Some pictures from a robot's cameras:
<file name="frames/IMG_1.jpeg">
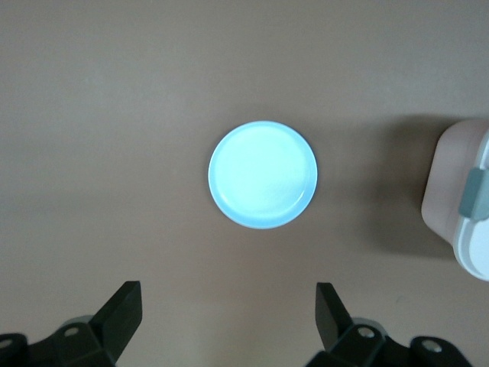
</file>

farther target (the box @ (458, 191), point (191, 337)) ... point (191, 337)
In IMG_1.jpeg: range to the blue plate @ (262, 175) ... 51.8cm
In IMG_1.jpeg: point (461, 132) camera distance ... 44.0cm
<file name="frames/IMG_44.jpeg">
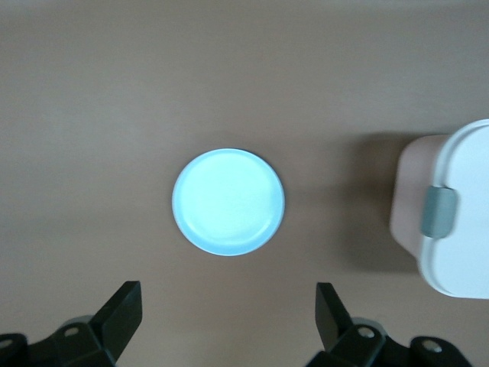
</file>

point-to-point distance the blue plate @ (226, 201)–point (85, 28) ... 35.4cm
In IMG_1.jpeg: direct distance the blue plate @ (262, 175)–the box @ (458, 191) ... 29.2cm
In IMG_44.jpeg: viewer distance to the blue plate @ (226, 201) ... 51.2cm
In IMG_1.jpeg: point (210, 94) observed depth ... 49.1cm
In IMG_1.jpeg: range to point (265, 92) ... 49.0cm
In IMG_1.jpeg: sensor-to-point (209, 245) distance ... 55.7cm
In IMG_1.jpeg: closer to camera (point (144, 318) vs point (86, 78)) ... point (86, 78)
